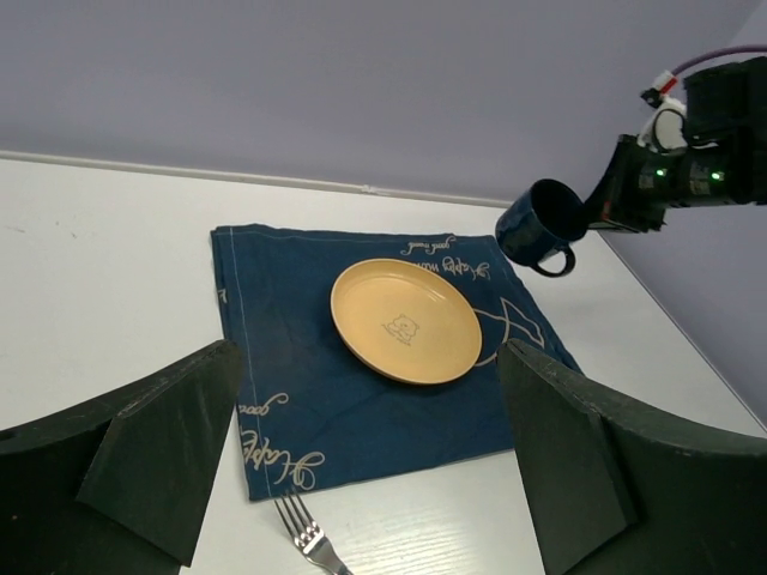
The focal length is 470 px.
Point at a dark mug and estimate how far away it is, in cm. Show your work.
Position in the image: (539, 228)
Opposite edges: (526, 265), (562, 184)
Span in pixels = sqrt((562 - 526)^2 + (265 - 184)^2) = 89 px
Real span: about 10.8 cm
Depth = focal length * real span / span in pixels = 470 * 10.8 / 89 = 57.0 cm
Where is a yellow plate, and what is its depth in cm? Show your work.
Position in the image: (403, 320)
Opposite edges: (333, 288), (477, 355)
Span in pixels = sqrt((477 - 333)^2 + (355 - 288)^2) = 159 px
Real span: about 19.6 cm
Depth = focal length * real span / span in pixels = 470 * 19.6 / 159 = 57.9 cm
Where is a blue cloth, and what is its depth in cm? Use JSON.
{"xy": [326, 422], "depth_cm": 47.1}
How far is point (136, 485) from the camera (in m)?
0.089
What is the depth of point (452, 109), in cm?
75.4
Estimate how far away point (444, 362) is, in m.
0.574
